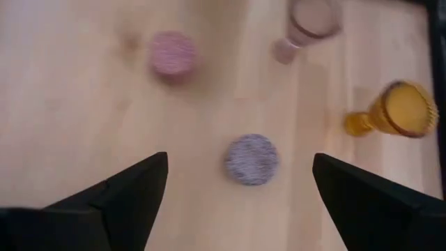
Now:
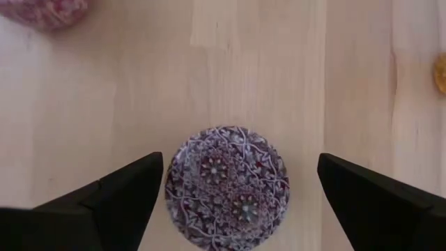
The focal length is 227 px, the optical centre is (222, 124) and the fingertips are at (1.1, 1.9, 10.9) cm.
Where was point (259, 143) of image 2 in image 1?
[267, 141]
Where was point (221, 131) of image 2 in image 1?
[252, 135]
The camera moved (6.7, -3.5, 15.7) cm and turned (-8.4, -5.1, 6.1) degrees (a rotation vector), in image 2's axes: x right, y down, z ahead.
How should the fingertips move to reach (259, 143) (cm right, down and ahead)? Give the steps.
Same point in image 1: (267, 141)
Lens distortion: small
Without the rotation = (267, 141) rotated by (8.4, 5.1, -6.1) degrees = (288, 102)
Disparity in y = 102 - 143 = -41 px
Pixels from centre = 102 - 124 = -22 px
Depth = (focal length × move down - pixels from centre × move ahead) / disparity = (227 × (-3.5) - (-22) × 15.7) / (-41) = (-794.5 - (-345.4)) / (-41) = -449.1 / (-41) = 11.0 cm
Right of the camera = (x - centre x) × depth / focal length = (259 - 222) × 11.0 / 227 = 1.8 cm
Down from the camera = (y - centre y) × depth / focal length = (143 - 124) × 11.0 / 227 = 0.9 cm
Offset = (right, down, depth) - fingertips = (1.8, 0.9, 11.0) - (1.1, 1.9, 10.9) = (0.7, -1.0, 0.1) cm
Would the fingertips close on that exact spot? yes
